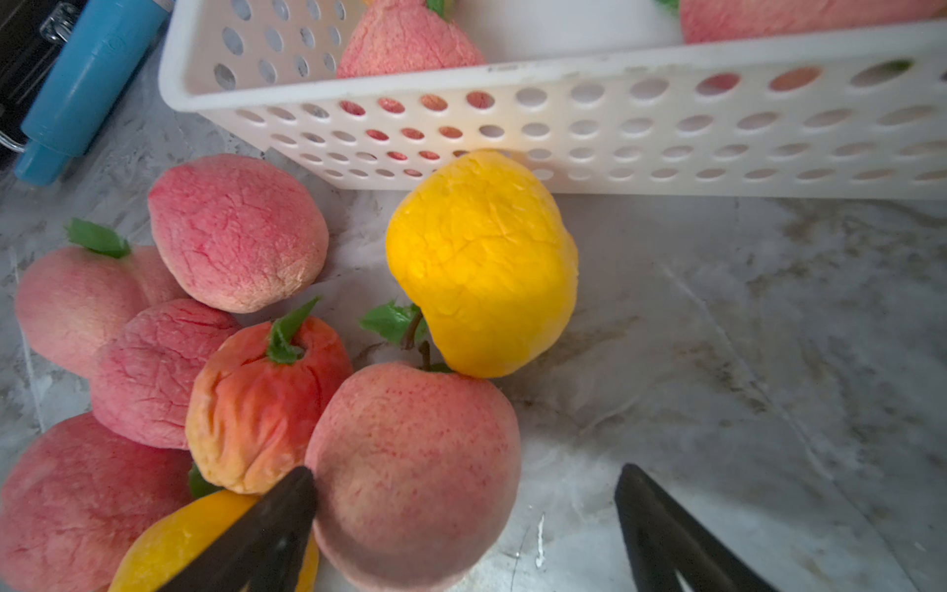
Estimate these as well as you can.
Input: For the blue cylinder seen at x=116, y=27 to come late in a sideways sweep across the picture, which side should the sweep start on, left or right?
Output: right
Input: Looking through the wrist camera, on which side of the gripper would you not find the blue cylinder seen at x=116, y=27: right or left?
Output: right
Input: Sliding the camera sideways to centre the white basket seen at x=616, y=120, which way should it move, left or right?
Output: right
